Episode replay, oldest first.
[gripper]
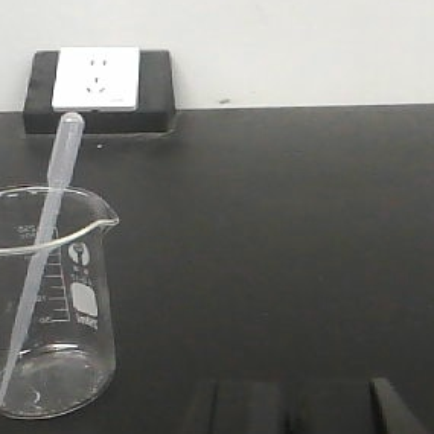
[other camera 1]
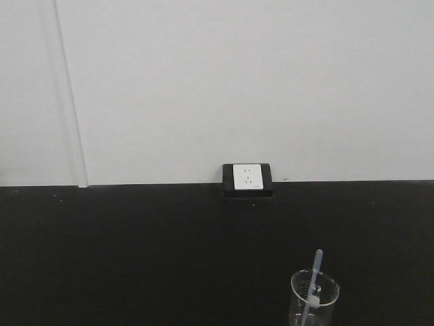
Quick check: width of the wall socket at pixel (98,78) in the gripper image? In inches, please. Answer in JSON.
{"result_in": 3.4}

